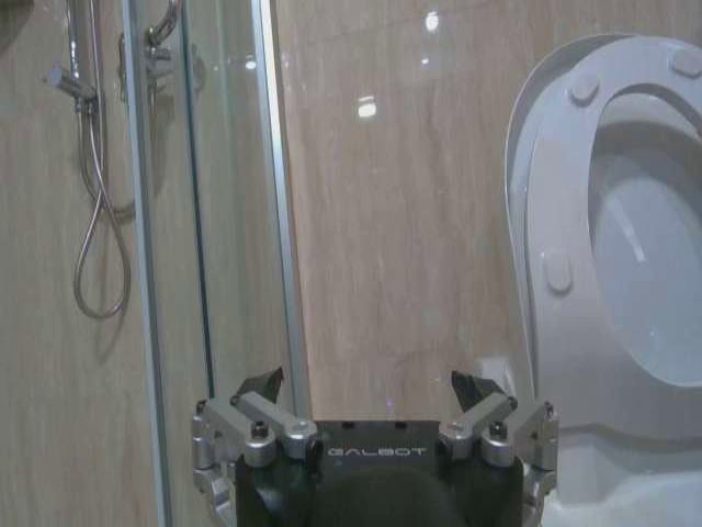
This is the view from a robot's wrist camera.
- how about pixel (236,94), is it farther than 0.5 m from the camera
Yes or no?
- yes
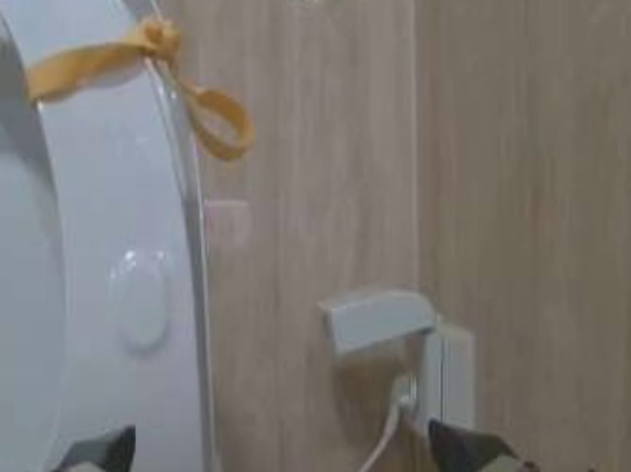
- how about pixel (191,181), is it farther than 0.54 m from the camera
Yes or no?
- no
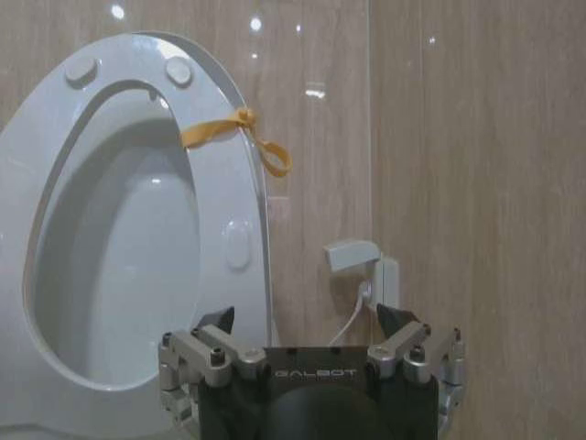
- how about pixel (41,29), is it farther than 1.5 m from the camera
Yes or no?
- no
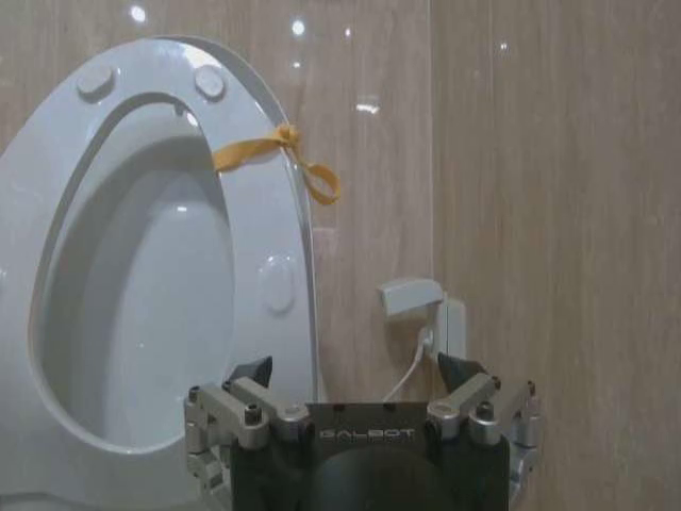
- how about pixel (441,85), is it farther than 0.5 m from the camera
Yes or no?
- yes
